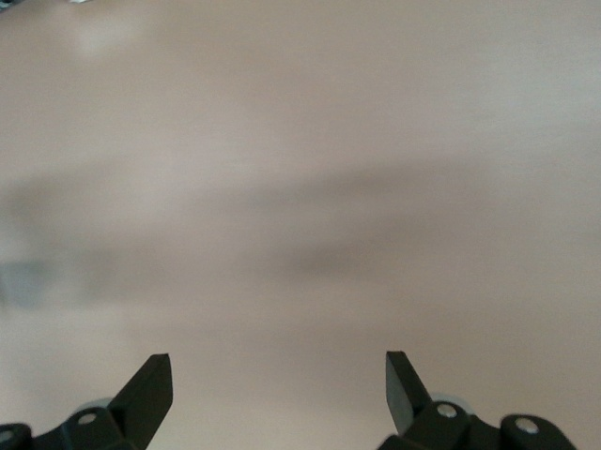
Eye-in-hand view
i need the depth for pixel (x=558, y=271)
Report lengths in millimetres. Digits only.
348

Pixel (x=516, y=238) and pixel (x=209, y=419): which is further from the camera?
pixel (x=209, y=419)

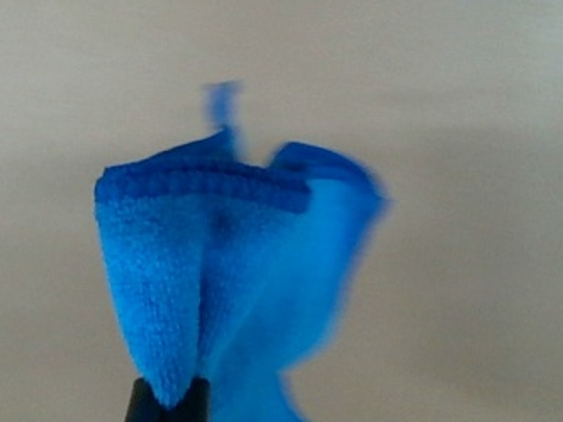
i need the depth for pixel (x=12, y=409)
Report lengths in millimetres. Digits only.
481

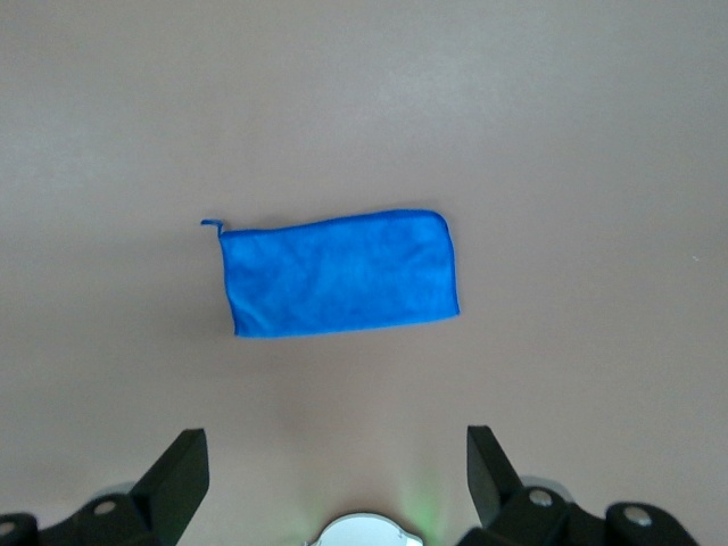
i need the depth for pixel (x=688, y=176)
Report lengths in millimetres. Digits only.
534

